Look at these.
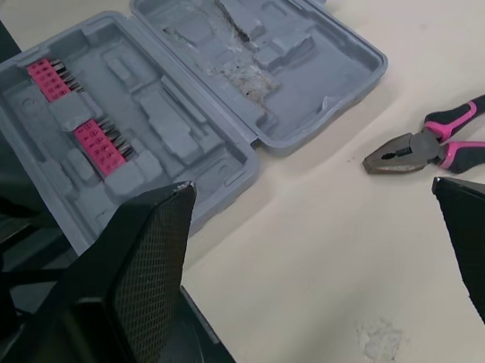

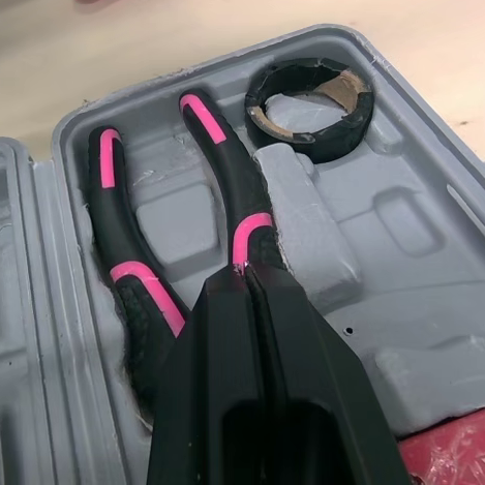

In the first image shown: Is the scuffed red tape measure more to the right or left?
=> Left
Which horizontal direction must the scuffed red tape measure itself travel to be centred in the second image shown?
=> Left
